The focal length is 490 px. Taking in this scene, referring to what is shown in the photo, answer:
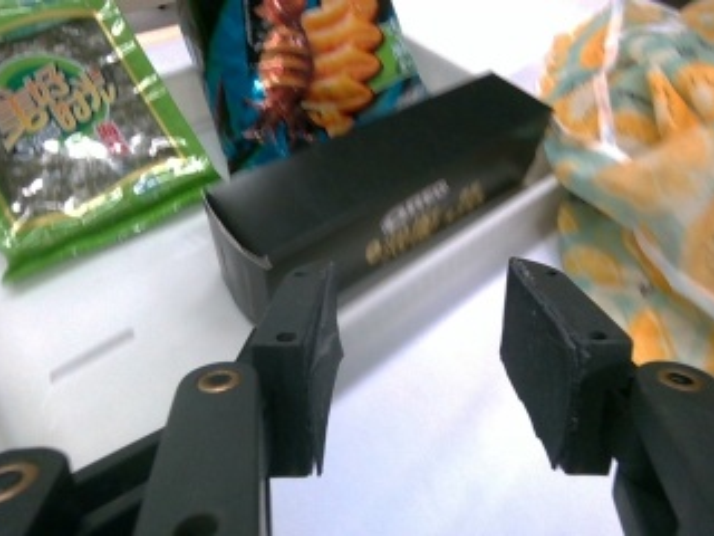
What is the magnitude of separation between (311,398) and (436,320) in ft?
0.540

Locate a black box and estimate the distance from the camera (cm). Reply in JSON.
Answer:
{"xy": [382, 202], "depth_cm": 20.9}

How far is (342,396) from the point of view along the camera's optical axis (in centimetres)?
20.8

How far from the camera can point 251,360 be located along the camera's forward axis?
0.248 ft

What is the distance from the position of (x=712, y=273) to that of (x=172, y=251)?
261 millimetres

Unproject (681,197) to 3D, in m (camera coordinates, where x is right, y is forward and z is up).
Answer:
(0.154, 0.222, 0.033)

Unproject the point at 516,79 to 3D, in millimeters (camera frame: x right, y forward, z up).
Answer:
(133, 398, 157)

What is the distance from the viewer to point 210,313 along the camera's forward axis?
22.9cm

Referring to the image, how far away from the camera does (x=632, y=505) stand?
2.63 inches

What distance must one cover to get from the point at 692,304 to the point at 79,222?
0.299m

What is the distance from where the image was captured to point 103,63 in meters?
0.260

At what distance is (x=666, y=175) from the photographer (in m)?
0.223

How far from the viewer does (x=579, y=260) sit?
0.815 feet

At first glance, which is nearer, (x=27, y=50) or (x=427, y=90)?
(x=27, y=50)

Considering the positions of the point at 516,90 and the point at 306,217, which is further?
the point at 516,90

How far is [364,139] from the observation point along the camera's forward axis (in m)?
0.230

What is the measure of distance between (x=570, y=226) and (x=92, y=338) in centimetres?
24.1

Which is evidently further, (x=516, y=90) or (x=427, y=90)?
(x=427, y=90)
